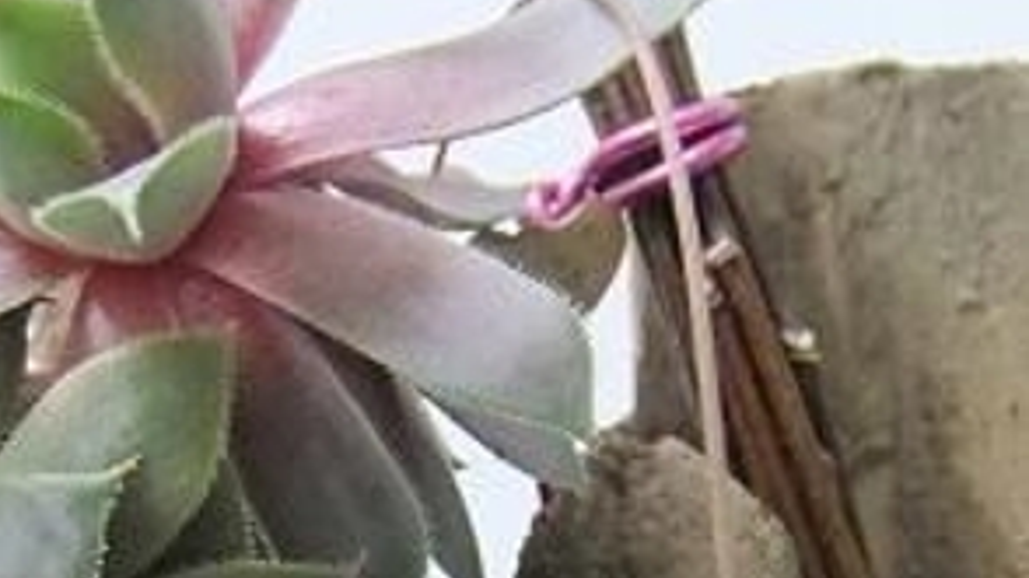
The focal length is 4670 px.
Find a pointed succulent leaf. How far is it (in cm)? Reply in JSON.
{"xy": [463, 78], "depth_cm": 31.9}
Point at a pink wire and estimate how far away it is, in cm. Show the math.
Pixel: (638, 162)
Endpoints: (523, 215), (743, 113)
Span in pixels = √((743 - 523)² + (215 - 113)²) = 242 px
Actual span ≈ 1.8 cm
Distance from the camera = focal length × actual span / span in pixels = 4670 × 1.8 / 242 = 34.7 cm
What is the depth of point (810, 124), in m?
0.345
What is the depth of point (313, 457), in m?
0.322
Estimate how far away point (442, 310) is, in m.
0.314
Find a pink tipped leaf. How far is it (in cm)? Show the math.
Pixel: (414, 310)
Endpoints: (222, 208), (589, 408)
Span in pixels = √((589 - 222)² + (408 - 208)²) = 418 px
Actual span ≈ 2.8 cm
Distance from the camera = focal length × actual span / span in pixels = 4670 × 2.8 / 418 = 31.3 cm
